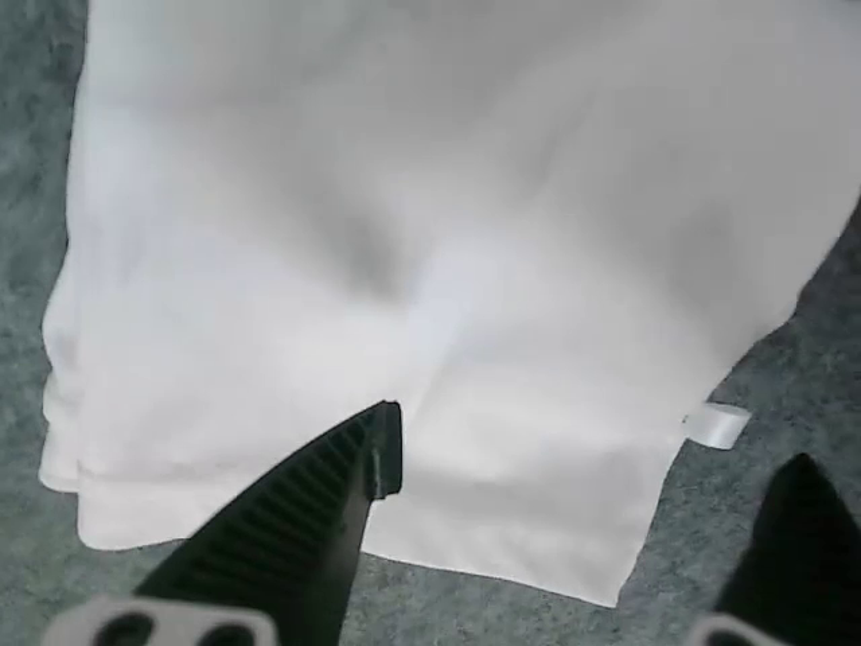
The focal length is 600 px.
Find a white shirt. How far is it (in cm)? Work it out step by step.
Position in the image: (402, 202)
Edge pixels: (49, 303), (795, 303)
Size in the image = 795 − 49 = 746 px
True size ≈ 19.4 cm
Distance from the camera = focal length × true size ÷ size in the image = 600 × 19.4 ÷ 746 = 15.6 cm
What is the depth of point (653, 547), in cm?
19.7
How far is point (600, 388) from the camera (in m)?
0.17
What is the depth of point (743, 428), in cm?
17.6
